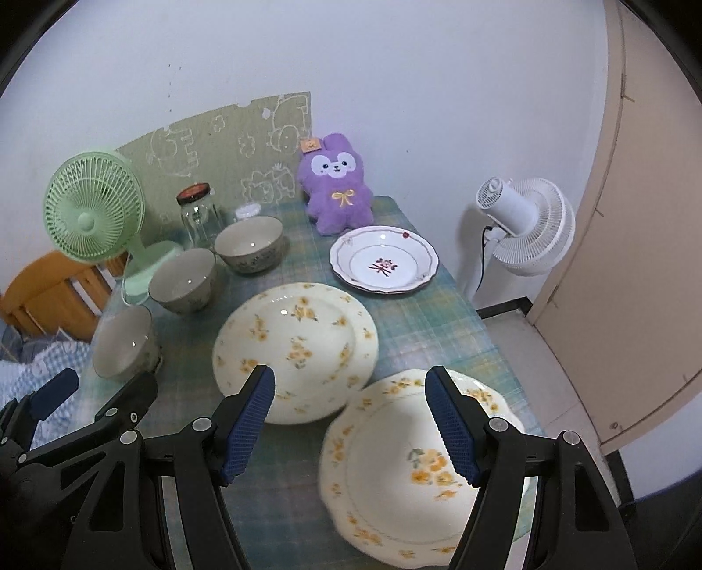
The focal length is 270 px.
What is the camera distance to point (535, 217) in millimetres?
552

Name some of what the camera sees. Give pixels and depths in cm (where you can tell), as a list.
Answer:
- white floor fan (527, 224): 56.3 cm
- scalloped plate (395, 474)
- larger round plate (299, 347): 34.8 cm

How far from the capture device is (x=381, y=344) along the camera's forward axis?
0.35 metres

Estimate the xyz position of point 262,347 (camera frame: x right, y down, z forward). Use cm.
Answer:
(-11.6, 6.3, 34.6)

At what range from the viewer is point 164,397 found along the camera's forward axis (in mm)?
296

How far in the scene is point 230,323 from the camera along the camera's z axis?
0.34m

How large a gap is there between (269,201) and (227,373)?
0.46 m

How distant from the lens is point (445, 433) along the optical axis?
0.287 feet

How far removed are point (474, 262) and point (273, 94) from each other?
0.86 meters

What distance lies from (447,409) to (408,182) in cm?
67.5

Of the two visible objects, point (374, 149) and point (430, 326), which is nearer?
point (430, 326)

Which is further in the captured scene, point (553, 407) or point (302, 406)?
point (553, 407)

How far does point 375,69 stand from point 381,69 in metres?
0.01

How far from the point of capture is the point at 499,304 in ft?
4.02

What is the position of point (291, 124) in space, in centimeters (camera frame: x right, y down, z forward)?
(-12.4, -37.9, 48.4)

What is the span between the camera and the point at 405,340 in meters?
0.36

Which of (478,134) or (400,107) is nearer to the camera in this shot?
(400,107)

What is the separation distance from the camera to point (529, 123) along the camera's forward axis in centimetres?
55.3
